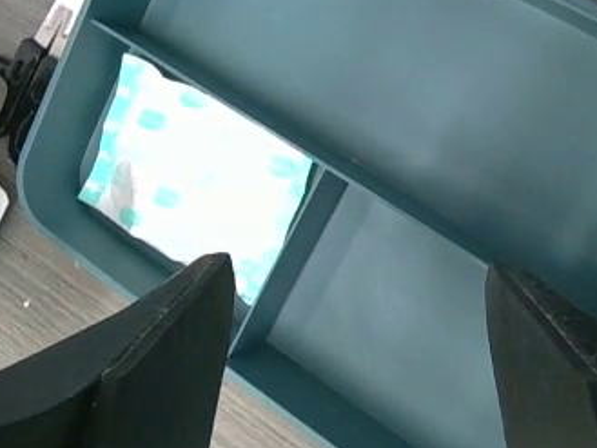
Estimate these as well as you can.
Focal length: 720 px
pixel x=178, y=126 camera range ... 26.7 centimeters
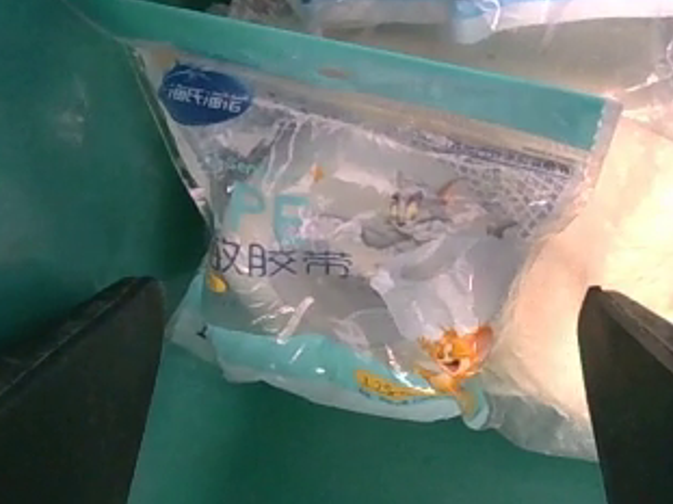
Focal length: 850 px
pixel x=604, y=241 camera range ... 14.6 centimeters
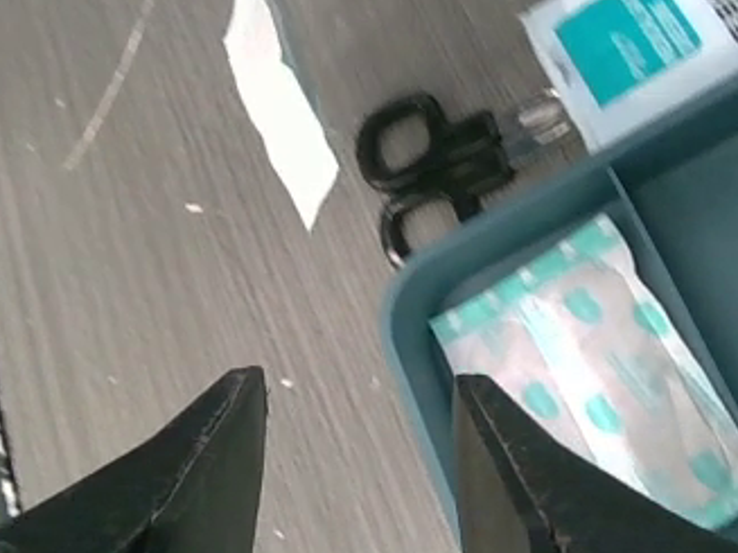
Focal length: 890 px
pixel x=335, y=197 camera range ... 30.3 centimeters
